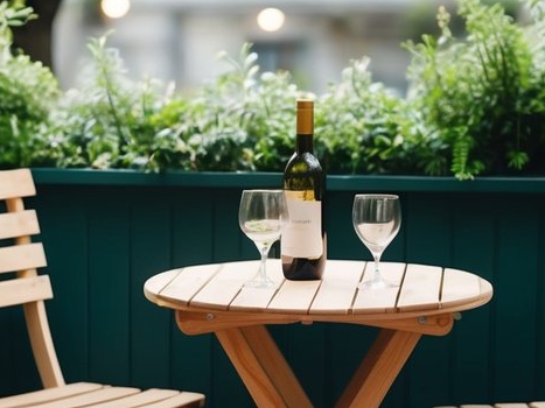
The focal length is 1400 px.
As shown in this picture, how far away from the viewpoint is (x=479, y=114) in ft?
12.1

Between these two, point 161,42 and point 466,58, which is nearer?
point 466,58

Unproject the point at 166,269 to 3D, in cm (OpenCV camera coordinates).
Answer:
(-29, 18, 384)

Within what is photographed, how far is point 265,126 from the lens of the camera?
149 inches

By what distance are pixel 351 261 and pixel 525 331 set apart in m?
0.52

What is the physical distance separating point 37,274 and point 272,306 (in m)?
1.10

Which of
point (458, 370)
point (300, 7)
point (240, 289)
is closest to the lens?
point (240, 289)

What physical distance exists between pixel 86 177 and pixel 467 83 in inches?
40.9

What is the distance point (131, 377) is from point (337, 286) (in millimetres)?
877

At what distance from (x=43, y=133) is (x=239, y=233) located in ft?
1.99

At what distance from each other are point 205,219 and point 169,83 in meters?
0.54

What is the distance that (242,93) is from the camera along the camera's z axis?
3.88 m

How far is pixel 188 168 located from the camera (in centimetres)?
376

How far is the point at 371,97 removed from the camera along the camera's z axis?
3831mm

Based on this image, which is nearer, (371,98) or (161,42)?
(371,98)

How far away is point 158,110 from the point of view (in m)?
3.83

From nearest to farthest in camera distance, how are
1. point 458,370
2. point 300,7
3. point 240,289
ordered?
point 240,289 → point 458,370 → point 300,7

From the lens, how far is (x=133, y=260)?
3825mm

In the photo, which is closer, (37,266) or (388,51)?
(37,266)

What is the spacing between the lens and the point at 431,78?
3769 millimetres

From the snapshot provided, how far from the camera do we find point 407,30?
19821 mm

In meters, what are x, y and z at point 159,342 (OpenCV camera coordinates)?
(-0.31, 0.38, 3.83)

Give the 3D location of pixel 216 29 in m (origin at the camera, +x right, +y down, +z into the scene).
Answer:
(-0.80, -2.48, 20.06)
